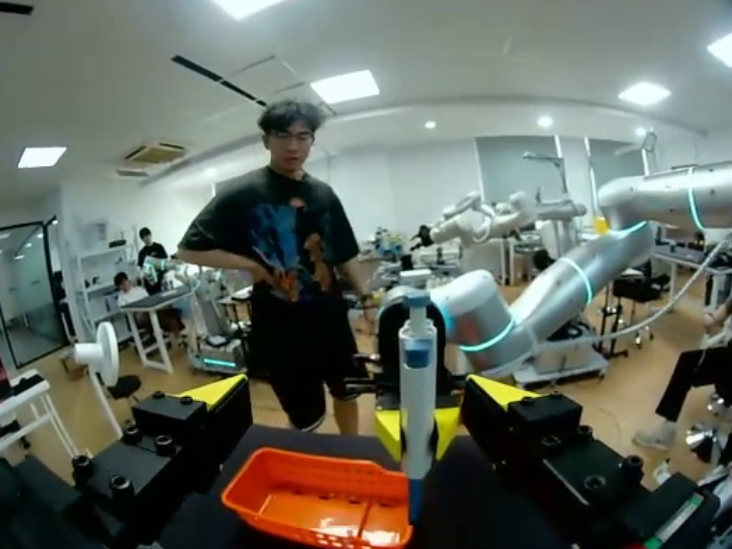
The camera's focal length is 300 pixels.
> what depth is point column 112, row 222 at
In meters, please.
3.381
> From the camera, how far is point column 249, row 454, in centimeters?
54.5
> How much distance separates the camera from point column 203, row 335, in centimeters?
318.0
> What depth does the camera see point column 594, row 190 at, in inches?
164.8
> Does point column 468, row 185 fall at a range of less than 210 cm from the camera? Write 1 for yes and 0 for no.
0
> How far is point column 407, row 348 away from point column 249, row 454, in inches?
23.4
